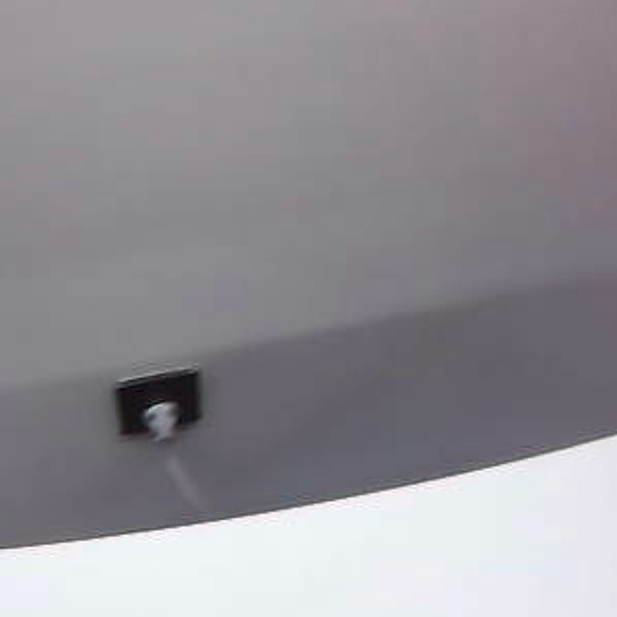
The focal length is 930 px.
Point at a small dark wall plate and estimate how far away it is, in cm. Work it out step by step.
Location: (166, 386)
Edge pixels: (118, 408), (198, 395)
Size in the image = √((198 − 118)² + (408 − 395)²) = 81 px
Physical size ≈ 8.1 cm
Distance = focal length × physical size / size in the image = 930 × 8.1 / 81 = 93.0 cm
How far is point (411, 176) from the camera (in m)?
0.81
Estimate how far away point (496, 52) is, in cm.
74.4
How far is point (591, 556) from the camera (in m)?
0.49
